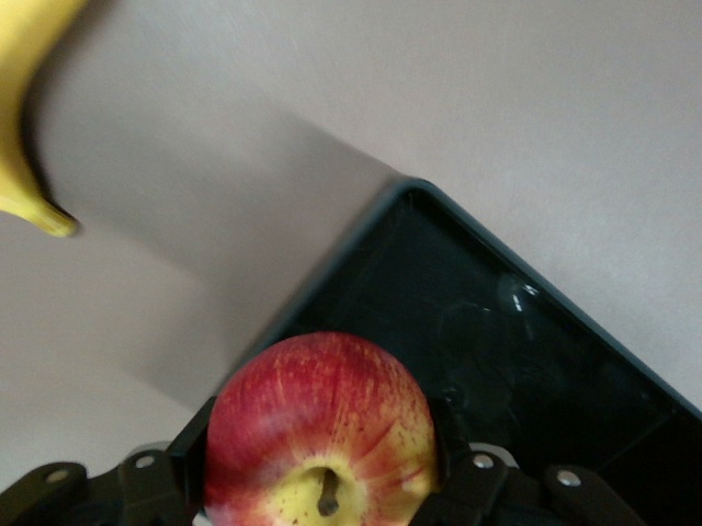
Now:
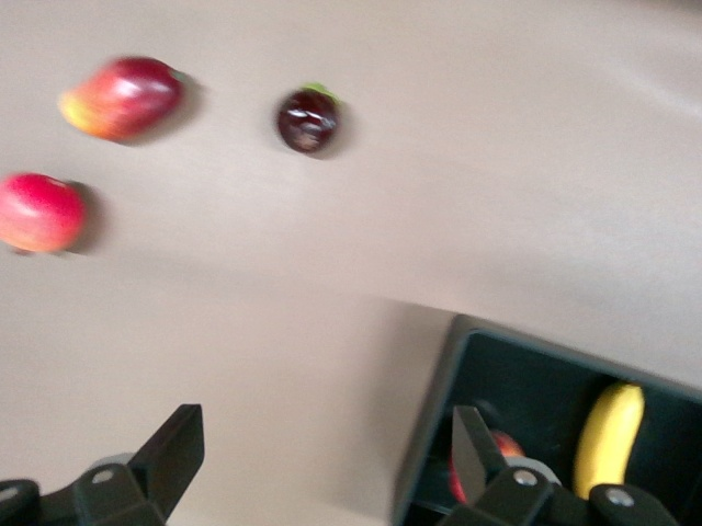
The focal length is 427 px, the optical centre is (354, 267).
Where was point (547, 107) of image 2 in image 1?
out of view
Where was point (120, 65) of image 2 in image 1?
out of view
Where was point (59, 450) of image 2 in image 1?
out of view
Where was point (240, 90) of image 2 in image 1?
out of view
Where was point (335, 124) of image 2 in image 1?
out of view
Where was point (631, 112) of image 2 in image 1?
out of view
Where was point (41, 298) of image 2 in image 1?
out of view
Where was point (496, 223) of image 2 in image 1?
[464, 63]
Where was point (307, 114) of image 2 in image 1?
out of view
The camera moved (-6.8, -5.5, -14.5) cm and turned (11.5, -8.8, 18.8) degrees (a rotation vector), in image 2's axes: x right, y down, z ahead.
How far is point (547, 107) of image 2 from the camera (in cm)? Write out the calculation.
In image 1: out of view, so can't triangulate
Depth ≈ 41.5 cm
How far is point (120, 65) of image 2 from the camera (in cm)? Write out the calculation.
In image 1: out of view, so can't triangulate
Depth ≈ 39.7 cm
